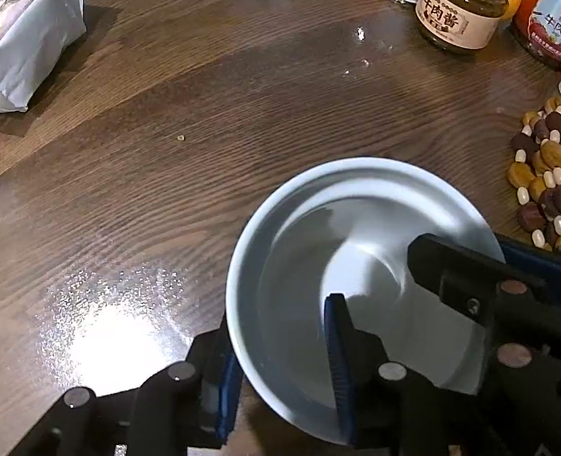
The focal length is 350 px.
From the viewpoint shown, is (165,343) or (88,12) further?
(88,12)

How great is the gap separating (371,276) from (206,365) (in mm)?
89

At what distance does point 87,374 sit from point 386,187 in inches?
6.13

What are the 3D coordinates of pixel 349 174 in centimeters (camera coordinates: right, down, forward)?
(2.2, -1.7, 10.8)

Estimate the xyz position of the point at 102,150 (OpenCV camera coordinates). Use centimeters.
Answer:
(-10.3, -4.4, 18.2)

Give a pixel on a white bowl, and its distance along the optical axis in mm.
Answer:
(348, 232), 143 mm

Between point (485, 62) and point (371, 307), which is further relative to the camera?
point (485, 62)

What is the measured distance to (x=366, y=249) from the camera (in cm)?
15.1

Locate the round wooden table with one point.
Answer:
(176,71)

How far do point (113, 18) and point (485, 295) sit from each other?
0.996 ft

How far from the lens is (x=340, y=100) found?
0.192 m

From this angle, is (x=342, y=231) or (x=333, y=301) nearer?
(x=333, y=301)

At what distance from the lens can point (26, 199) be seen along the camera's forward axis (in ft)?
0.566

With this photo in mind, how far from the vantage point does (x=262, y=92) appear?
0.636ft

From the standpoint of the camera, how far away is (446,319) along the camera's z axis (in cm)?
11.5

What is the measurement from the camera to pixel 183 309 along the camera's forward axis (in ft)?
0.503

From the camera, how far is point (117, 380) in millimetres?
139

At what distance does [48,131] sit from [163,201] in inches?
4.20

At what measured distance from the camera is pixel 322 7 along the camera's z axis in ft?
0.732

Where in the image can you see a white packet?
[4, 48]
